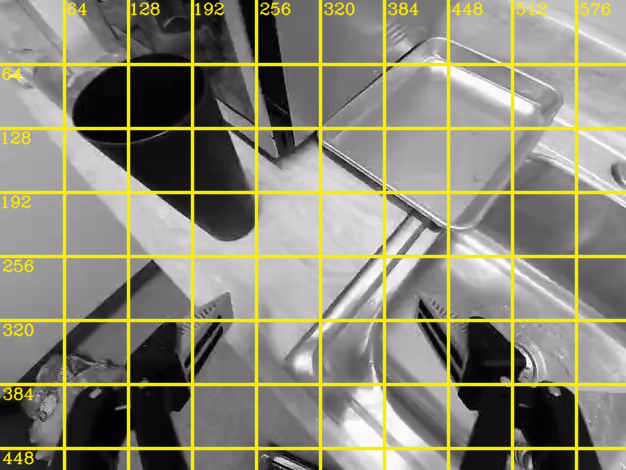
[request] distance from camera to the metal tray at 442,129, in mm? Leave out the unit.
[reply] 343
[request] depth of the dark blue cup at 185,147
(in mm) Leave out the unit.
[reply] 152
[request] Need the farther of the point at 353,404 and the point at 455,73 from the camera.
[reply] point at 455,73
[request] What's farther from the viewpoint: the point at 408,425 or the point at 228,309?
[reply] point at 408,425
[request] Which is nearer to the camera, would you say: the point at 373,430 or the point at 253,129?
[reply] point at 373,430
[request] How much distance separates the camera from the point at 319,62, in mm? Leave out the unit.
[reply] 240
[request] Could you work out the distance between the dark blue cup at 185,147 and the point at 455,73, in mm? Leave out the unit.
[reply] 455
